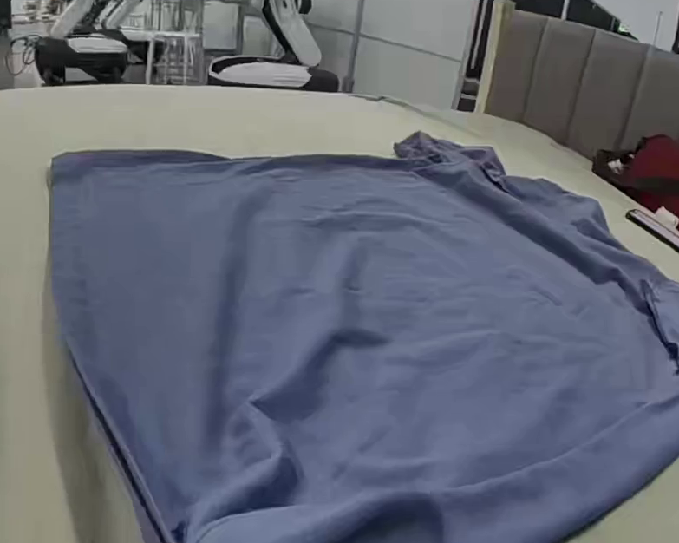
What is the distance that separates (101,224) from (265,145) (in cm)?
32.3

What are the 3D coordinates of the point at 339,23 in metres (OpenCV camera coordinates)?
(0.103, -1.911, 3.597)

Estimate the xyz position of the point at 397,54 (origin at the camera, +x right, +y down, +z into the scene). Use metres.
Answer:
(0.464, -1.469, 3.229)

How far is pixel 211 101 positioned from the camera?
0.850 m

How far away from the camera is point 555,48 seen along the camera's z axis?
1234mm

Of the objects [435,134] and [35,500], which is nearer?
[35,500]

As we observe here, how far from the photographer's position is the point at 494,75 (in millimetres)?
1437

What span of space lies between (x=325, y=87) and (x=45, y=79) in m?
2.107

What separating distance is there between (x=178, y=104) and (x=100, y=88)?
8.50 inches

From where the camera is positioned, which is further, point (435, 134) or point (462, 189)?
point (435, 134)

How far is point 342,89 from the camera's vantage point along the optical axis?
12.165ft

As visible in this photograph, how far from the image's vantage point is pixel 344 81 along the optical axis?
3680 mm

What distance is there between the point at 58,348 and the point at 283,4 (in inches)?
106.49

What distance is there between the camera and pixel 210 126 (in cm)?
66.9

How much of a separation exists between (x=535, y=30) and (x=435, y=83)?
6.062ft

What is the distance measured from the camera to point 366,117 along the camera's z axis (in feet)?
3.161

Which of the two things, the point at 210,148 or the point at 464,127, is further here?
the point at 464,127

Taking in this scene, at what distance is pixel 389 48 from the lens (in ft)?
10.750

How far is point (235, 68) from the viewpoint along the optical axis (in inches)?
98.57

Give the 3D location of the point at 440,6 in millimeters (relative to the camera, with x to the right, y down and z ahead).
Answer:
(730, -1650, 2873)

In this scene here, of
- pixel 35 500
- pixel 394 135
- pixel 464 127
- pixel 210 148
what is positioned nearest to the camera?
pixel 35 500

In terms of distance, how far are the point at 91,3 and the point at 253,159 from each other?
3.534m

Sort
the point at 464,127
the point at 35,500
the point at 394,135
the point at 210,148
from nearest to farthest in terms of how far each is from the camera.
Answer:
the point at 35,500 → the point at 210,148 → the point at 394,135 → the point at 464,127
